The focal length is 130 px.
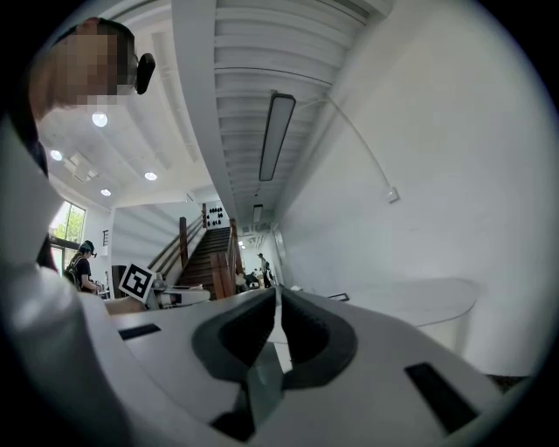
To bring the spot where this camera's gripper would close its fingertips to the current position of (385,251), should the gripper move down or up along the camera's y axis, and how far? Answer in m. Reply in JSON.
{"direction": "down", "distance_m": 0.171}

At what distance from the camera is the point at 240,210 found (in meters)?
3.74

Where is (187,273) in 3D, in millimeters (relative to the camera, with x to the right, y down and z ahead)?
(-2221, 1195, 2609)

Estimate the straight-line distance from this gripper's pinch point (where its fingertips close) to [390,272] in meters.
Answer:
1.15

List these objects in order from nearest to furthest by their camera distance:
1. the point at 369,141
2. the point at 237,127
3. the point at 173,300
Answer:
the point at 173,300 < the point at 369,141 < the point at 237,127

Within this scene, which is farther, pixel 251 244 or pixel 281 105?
pixel 251 244

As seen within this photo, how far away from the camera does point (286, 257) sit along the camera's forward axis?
11.774ft

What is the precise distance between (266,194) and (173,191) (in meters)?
4.85

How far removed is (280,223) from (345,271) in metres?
2.50

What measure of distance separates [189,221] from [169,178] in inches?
110.22

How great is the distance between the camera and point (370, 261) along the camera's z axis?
3.285 ft

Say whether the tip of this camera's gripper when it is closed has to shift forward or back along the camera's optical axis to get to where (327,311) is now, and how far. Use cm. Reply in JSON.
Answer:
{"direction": "back", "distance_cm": 3.8}

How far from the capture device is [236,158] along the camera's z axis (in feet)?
5.96

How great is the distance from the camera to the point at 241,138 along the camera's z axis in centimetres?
149.8

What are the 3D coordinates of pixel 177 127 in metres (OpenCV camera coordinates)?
(-3.338, -3.098, 3.009)

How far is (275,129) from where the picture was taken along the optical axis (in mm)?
1110

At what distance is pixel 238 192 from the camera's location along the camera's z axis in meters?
2.77

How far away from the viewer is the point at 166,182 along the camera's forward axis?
4576 mm

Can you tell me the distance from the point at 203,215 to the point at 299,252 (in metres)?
4.73

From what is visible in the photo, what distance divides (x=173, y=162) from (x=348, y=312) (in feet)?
21.93

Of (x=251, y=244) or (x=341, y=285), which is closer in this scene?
(x=341, y=285)

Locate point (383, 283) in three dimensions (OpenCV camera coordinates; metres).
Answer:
(0.839, 0.495, 0.864)

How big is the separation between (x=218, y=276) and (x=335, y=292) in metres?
1.44

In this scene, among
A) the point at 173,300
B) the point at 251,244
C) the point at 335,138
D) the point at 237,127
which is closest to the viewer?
the point at 173,300

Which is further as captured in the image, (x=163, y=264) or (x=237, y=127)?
(x=163, y=264)

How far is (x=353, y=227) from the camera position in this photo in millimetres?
1175

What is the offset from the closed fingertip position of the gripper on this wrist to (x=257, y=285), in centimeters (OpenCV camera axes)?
(-69.9, 175.1, 348.2)
